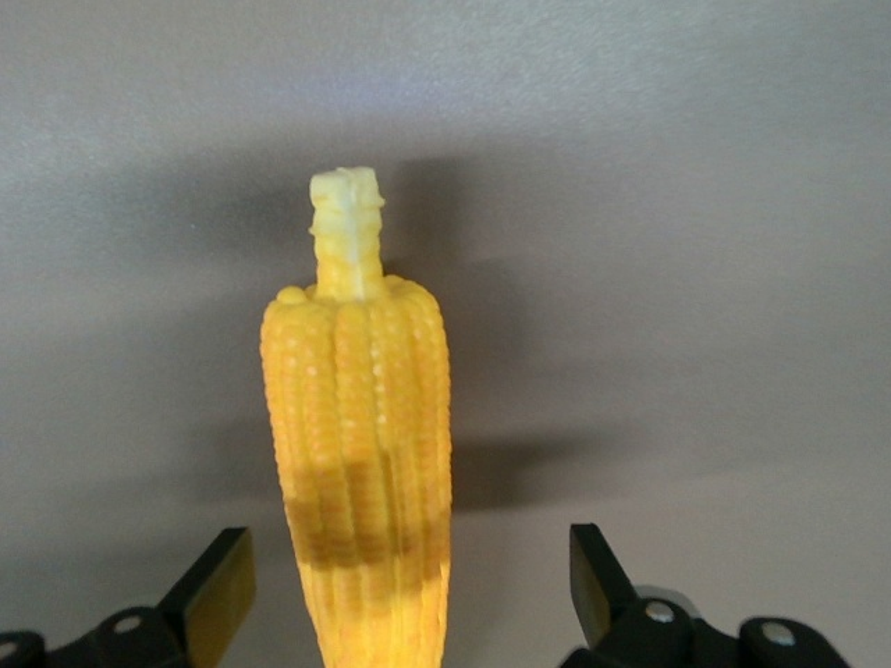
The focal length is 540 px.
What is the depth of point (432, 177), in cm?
14.9
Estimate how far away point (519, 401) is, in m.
0.174
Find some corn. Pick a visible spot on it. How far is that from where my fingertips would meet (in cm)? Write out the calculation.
Where the fingertips would meet: pixel (413, 532), depth ~ 16.4 cm
Corn: pixel (354, 354), depth ~ 12.7 cm
Ahead = object depth - fingertip depth = 12.7 - 16.4 = -3.7 cm
Right of the fingertips ~ -1.1 cm
Down from the fingertips ~ -5.6 cm
Straight-line distance = sqrt(ahead**2 + right**2 + down**2) = sqrt((-3.7)**2 + (-1.1)**2 + (-5.6)**2) = 6.8 cm
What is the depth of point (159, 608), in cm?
11.2
